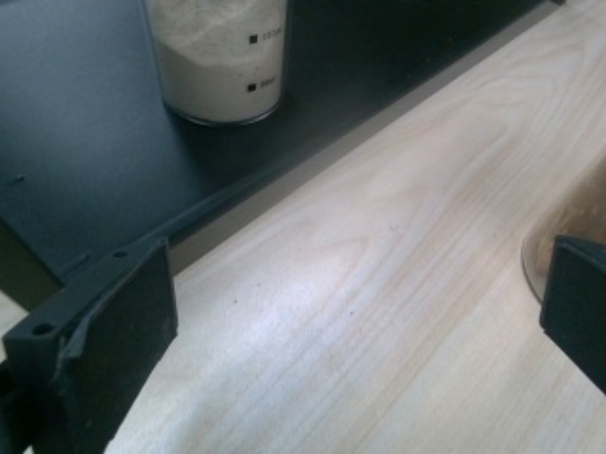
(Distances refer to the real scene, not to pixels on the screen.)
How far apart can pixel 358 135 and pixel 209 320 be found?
0.115m

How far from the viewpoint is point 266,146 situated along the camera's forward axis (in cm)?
18.1

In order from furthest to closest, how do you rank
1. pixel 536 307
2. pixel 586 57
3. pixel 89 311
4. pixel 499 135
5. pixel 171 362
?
1. pixel 586 57
2. pixel 499 135
3. pixel 536 307
4. pixel 171 362
5. pixel 89 311

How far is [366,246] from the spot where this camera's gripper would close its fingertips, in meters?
0.054

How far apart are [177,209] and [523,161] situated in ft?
0.548

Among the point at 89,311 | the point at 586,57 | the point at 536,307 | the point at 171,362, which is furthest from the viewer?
the point at 586,57

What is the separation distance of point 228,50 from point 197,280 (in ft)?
0.284

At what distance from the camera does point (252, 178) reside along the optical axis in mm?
165

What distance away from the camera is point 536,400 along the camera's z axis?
0.135 meters

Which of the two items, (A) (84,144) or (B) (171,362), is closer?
(B) (171,362)

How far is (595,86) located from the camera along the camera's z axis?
0.248 metres

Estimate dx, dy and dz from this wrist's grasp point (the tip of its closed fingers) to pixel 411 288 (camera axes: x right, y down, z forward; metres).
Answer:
(0.027, 0.017, 0.044)

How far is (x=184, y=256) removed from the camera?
0.511ft

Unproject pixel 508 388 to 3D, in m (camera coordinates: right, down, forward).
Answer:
(0.070, 0.055, 0.136)

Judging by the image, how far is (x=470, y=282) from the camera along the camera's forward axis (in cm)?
15.9

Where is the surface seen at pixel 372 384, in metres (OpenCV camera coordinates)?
(0.023, 0.052, 0.134)

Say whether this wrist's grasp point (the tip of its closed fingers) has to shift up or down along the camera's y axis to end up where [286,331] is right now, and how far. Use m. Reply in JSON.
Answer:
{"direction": "down", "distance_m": 0.030}

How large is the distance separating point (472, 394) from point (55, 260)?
14.7 cm

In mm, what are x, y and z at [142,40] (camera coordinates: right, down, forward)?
(-83, -97, 215)

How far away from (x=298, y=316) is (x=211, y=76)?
99 mm

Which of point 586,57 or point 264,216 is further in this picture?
point 586,57

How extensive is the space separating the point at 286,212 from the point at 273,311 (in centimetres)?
4.4

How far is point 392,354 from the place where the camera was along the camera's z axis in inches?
5.53

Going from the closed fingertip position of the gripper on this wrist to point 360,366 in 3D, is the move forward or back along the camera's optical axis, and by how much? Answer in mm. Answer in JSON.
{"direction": "forward", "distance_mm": 26}

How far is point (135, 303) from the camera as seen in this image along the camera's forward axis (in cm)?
7.7

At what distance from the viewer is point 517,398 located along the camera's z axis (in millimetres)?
135

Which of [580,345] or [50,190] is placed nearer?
[580,345]
